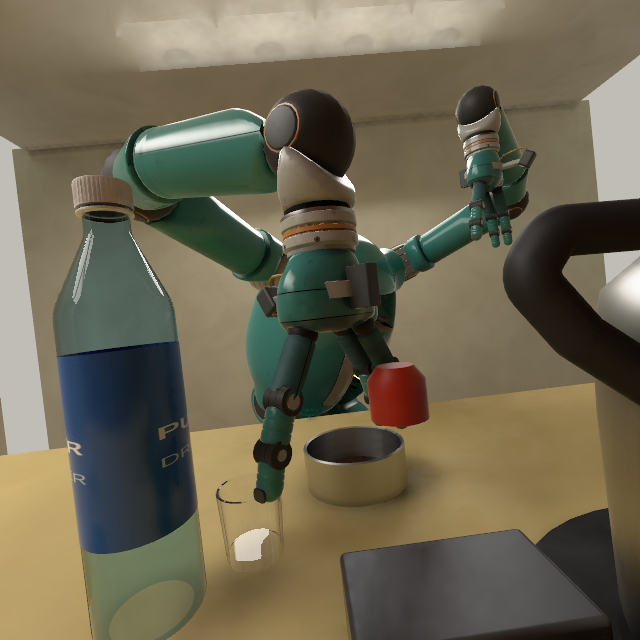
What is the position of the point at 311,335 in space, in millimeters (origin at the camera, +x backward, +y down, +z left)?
(-251, 11, 6)

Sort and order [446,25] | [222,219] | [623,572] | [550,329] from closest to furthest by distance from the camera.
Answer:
[550,329] < [623,572] < [222,219] < [446,25]

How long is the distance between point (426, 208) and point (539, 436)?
2.713 metres

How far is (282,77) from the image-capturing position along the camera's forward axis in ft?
7.224

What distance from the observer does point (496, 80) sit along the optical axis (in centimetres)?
247.5

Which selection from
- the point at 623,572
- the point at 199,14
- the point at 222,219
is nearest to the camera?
the point at 623,572

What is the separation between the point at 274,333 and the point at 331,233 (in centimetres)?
61.3

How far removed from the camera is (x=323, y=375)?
839 millimetres

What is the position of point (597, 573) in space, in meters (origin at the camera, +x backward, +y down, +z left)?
(-0.208, 0.149, -0.163)

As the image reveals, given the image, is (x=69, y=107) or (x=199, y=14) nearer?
(x=199, y=14)

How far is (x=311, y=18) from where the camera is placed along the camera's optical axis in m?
1.787

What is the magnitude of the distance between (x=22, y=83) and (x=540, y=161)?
3606mm

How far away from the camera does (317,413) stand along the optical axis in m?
0.945

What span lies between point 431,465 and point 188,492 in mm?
263

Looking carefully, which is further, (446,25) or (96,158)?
(96,158)

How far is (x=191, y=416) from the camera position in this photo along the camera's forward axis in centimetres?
279.4

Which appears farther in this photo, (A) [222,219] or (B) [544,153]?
(B) [544,153]

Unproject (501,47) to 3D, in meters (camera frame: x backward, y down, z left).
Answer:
(-2.149, -1.654, -1.102)

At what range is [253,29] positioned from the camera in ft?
5.955

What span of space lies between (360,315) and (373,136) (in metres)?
2.975

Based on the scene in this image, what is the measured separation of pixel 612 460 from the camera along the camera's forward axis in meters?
0.158

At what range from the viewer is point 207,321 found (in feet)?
9.153

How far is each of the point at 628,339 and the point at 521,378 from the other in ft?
10.664
